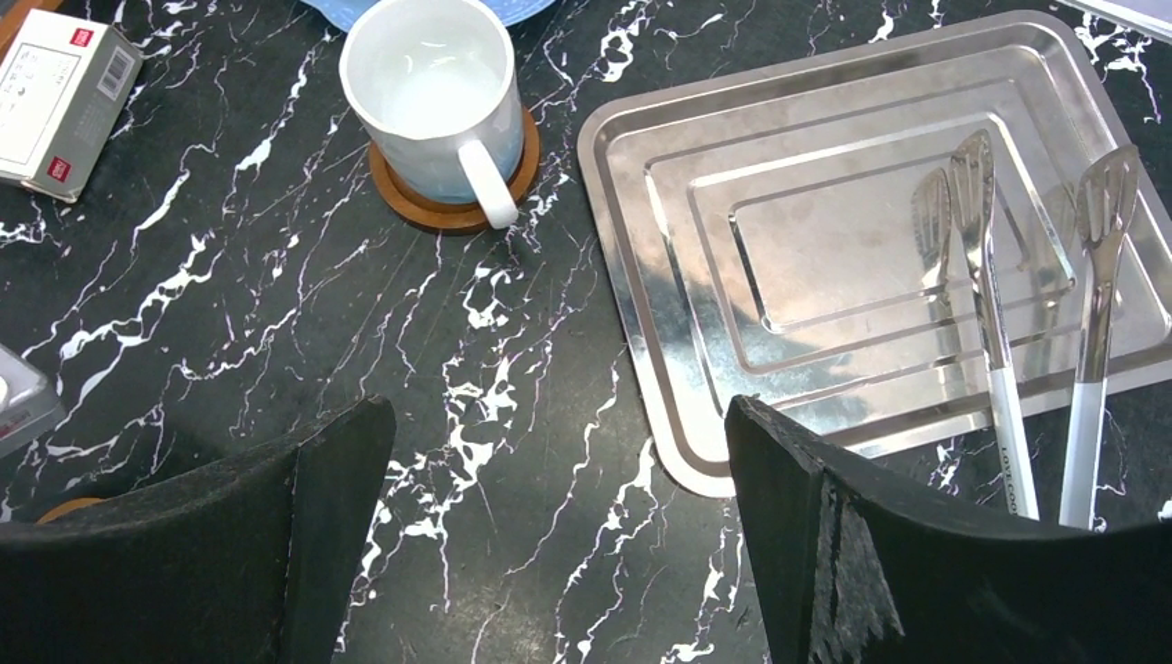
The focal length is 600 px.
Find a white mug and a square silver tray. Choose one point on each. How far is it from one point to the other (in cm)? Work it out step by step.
White mug: pixel (424, 68), depth ≈ 31.2 cm
Square silver tray: pixel (755, 169), depth ≈ 39.3 cm
Offset in the image plane ≈ 19.7 cm
Depth offset = 39.3 - 31.2 = 8.1 cm
Straight-line distance = √(offset in the image plane² + depth offset²) = √(19.7² + 8.1²) = 21.3 cm
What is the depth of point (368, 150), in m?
0.387
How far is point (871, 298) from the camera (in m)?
0.372
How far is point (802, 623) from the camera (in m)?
0.100
